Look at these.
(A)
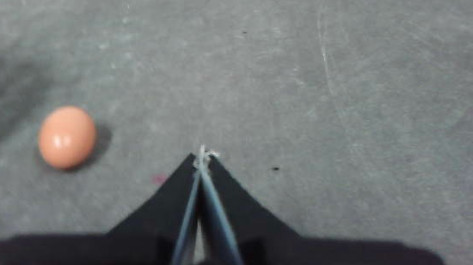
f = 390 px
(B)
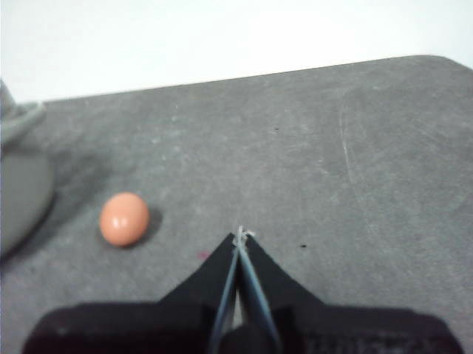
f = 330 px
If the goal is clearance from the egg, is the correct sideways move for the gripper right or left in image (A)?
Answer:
Right.
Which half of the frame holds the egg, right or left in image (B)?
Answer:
Left.
